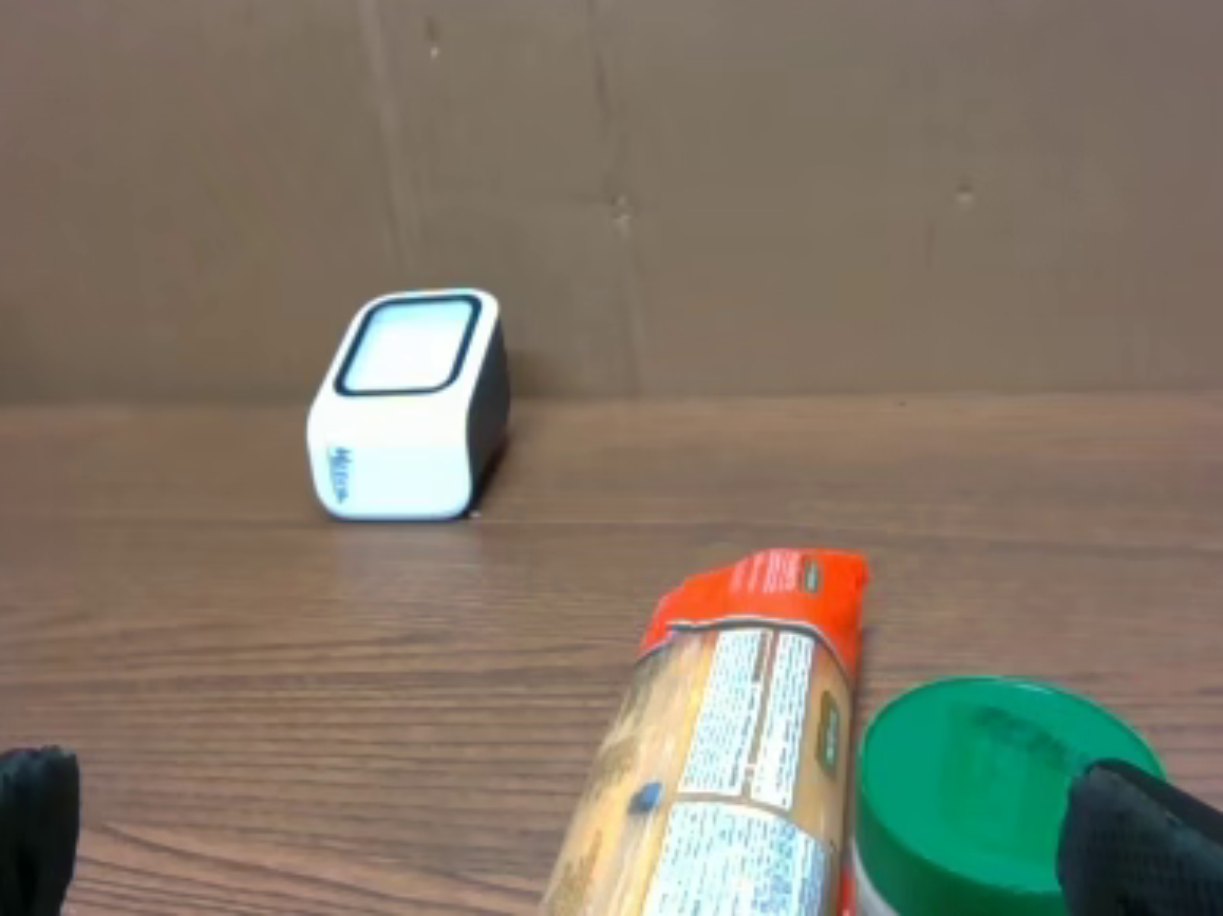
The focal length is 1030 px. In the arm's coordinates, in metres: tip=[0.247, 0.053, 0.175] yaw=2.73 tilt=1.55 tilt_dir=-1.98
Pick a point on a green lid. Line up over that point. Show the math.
Green lid: pixel (980, 746)
Spot straight below the gripper: below the image
Error right in the image: about 0.081 m
Error up in the image: about 0.113 m
Image right, in the arm's axes = (cos(yaw), sin(yaw)) = (cos(2.73), sin(2.73)) = (-0.916, 0.400)
Image up, in the arm's axes = (-sin(yaw), cos(yaw)) = (-0.400, -0.916)
Move = error right * image right + error up * image up = 0.081 * (-0.916, 0.400) + 0.113 * (-0.400, -0.916) = (-0.119, -0.071) m
Goal = tip + move = (0.247, 0.053) + (-0.119, -0.071) = (0.128, -0.018) m
Distance to move = sqrt((-0.119)^2 + (-0.071)^2) = 0.139 m
Lined up before moving (within 0.02 m)? 0.139 >= 0.02, so no
